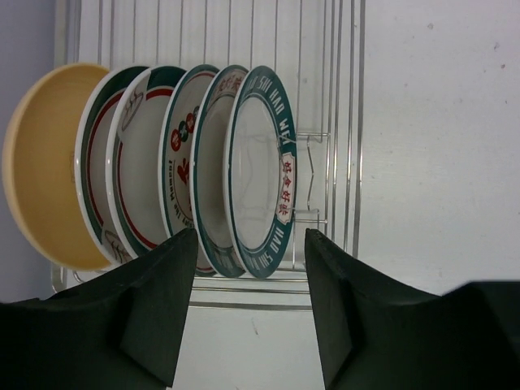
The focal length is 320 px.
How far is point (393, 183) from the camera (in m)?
0.41
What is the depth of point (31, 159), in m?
0.24
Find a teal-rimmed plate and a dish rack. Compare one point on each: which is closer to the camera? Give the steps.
Teal-rimmed plate: at (206, 158), depth ≈ 25.1 cm
Dish rack: at (109, 32), depth ≈ 41.5 cm
Compare the depths: 25.1 < 41.5
Closer: teal-rimmed plate
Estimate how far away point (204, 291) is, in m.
0.42
